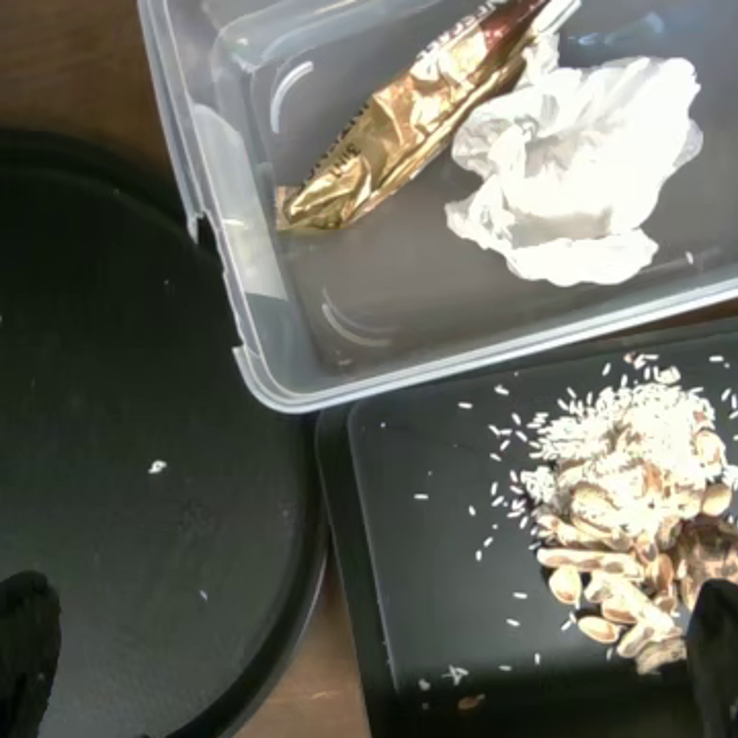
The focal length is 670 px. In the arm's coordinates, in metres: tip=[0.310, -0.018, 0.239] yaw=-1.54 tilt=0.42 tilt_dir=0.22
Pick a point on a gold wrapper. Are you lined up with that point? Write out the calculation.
Gold wrapper: pixel (468, 64)
Going straight down, the gripper lands at: (413, 430)
Error right in the image ≈ 0.025 m
Error up in the image ≈ 0.170 m
Image right, in the arm's axes = (cos(yaw), sin(yaw)) = (cos(-1.54), sin(-1.54)) = (0.031, -1.000)
Image up, in the arm's axes = (-sin(yaw), cos(yaw)) = (1.000, 0.031)
Move = error right · image right + error up · image up = 0.025 · (0.031, -1.000) + 0.170 · (1.000, 0.031) = (0.171, -0.020) m
New position = tip + move = (0.310, -0.018) + (0.171, -0.020) = (0.481, -0.038) m
Length of the move = √(0.171² + (-0.020)²) = 0.172 m
Lined up (within 0.02 m)? 0.172 ≥ 0.02, so no
